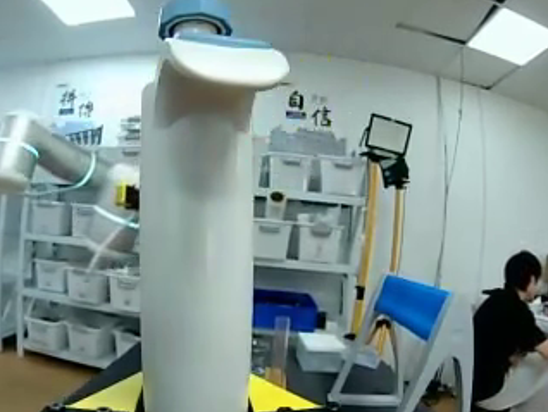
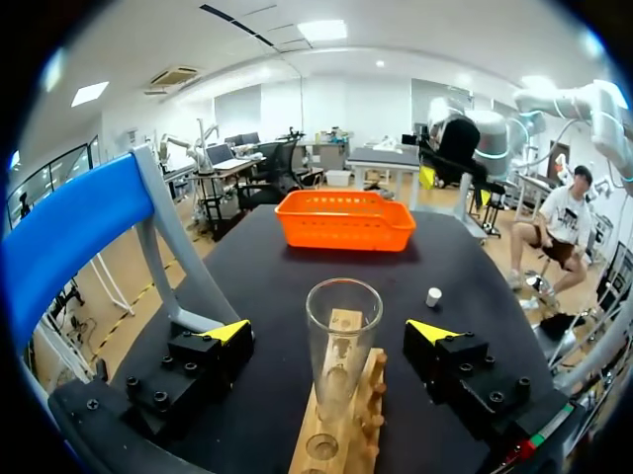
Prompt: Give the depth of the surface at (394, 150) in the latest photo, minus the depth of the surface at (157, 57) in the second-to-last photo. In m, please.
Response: -0.55 metres

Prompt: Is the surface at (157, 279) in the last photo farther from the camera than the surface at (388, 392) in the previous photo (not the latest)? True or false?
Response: False

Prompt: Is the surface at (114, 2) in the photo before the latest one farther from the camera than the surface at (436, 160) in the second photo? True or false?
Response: True

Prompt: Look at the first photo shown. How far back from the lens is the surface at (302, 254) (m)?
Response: 2.20 metres

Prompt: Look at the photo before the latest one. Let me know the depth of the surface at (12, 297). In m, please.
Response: 2.32 metres

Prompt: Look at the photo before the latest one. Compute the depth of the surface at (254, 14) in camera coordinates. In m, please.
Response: 2.37 metres

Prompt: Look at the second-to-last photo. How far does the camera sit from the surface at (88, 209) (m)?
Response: 2.22 metres

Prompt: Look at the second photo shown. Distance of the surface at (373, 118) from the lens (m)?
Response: 4.16 metres

